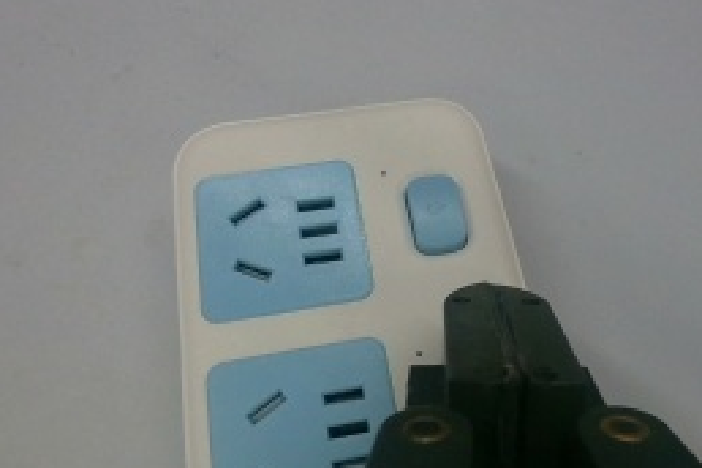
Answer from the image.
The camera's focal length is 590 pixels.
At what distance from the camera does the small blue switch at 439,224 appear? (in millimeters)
~127mm
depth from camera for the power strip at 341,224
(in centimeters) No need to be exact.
~13cm
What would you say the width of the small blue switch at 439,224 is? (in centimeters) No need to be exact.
~1cm
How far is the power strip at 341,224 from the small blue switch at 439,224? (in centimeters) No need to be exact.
~2cm
